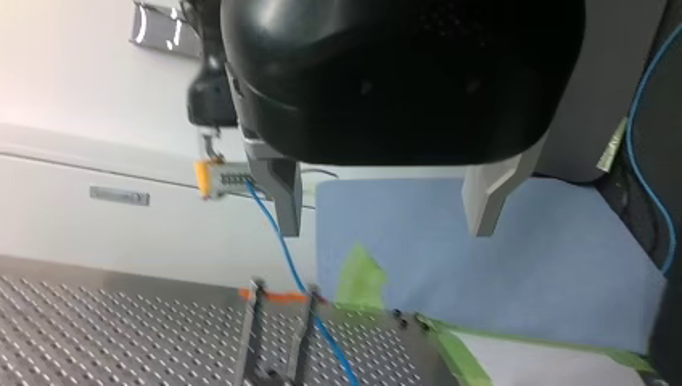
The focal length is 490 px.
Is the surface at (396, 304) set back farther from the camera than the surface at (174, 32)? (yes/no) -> No.
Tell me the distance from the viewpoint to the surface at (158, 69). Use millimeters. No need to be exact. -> 1214 mm.
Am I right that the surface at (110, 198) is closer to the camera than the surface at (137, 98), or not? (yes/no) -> Yes.
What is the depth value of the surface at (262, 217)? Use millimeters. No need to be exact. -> 1085 mm.
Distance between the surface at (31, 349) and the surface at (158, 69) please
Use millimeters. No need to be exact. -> 943 mm.
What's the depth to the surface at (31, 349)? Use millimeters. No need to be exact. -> 416 mm.
